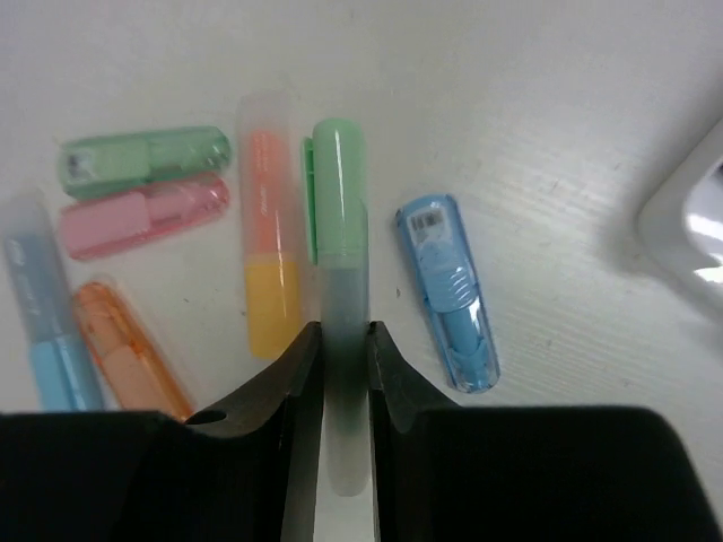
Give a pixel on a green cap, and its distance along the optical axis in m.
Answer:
[339, 186], 0.133 m

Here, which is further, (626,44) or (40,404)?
(40,404)

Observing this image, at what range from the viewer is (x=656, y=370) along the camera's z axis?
0.599 ft

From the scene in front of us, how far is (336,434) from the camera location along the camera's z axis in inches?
5.46

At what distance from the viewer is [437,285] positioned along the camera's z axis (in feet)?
0.597

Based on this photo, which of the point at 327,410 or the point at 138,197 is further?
the point at 138,197

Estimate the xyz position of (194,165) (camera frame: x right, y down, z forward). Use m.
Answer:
(-0.077, -0.050, 0.203)

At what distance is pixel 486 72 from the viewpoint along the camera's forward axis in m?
0.193

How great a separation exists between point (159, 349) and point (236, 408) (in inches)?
6.01

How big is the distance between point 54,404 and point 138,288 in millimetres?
64

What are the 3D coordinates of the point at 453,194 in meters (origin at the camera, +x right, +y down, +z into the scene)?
(0.039, -0.035, 0.194)

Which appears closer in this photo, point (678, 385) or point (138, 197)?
point (678, 385)

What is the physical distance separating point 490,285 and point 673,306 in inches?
2.92

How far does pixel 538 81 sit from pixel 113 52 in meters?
0.202

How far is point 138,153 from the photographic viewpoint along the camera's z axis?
202 mm

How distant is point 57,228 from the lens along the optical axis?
221 millimetres

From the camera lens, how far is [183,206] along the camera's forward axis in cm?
20.4

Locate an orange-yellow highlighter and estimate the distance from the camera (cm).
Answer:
(272,260), 19.0 cm

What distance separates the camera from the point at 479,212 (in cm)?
19.3
